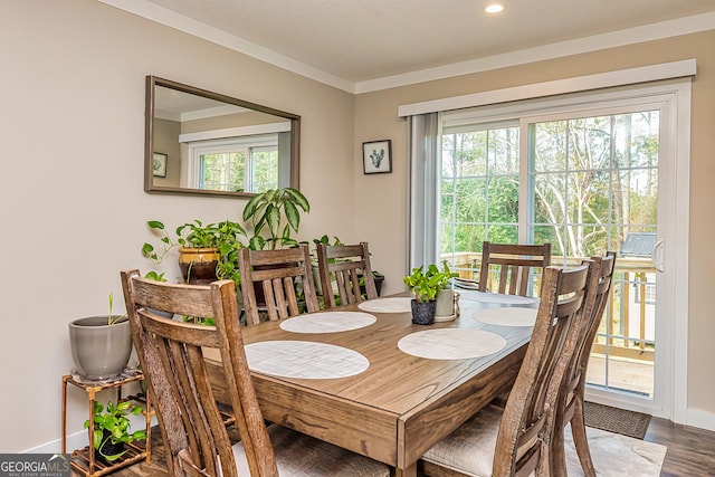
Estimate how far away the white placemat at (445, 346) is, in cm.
168.7
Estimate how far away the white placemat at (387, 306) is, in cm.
240.4
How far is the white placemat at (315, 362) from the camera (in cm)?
146.6
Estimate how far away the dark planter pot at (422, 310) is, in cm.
199.3
